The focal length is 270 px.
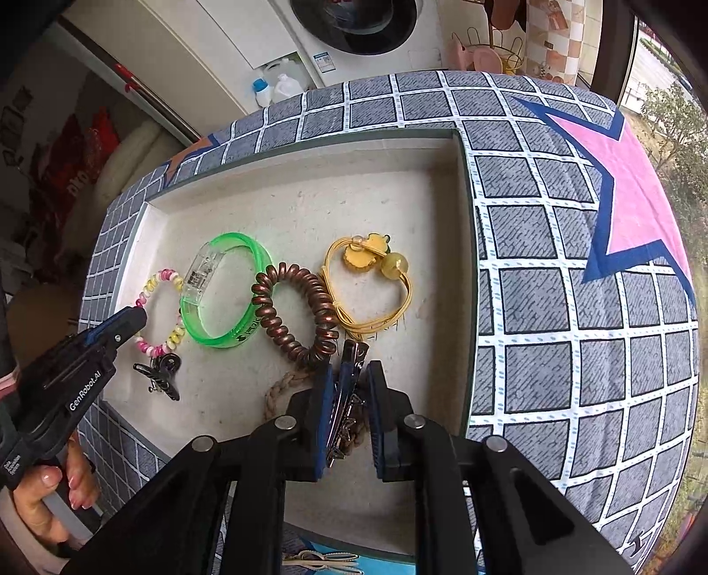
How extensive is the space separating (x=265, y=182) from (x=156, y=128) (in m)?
1.22

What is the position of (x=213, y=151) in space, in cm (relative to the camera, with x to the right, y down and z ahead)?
(-14.4, -16.3, 23.7)

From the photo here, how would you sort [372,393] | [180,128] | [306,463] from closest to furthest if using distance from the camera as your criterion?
[306,463], [372,393], [180,128]

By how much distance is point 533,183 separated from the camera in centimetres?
12.6

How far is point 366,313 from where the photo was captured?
0.14 metres

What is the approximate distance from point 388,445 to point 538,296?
0.11 m

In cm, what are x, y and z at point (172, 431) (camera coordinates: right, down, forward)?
(-14.1, 10.5, 16.9)

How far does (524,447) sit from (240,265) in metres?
0.20

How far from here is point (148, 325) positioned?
20.5cm

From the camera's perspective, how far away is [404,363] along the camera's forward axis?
0.13 meters

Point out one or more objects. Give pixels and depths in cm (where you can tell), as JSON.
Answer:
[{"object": "brown coil tie", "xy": [270, 319]}, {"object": "gold clip", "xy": [319, 560]}, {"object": "metal hair clip", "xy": [352, 354], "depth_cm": 12.0}, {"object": "yellow charm tie", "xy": [367, 254]}, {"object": "grey checked cloth", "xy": [553, 376], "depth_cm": 10.2}, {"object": "braided band", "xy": [279, 387]}]

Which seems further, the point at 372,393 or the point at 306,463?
the point at 372,393

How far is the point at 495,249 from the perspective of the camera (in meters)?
0.13

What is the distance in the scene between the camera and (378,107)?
0.18 metres

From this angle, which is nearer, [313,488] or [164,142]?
[313,488]

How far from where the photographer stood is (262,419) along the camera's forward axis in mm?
144

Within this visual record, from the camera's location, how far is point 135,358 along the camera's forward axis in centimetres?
20.2

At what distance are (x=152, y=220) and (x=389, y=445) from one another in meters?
0.30
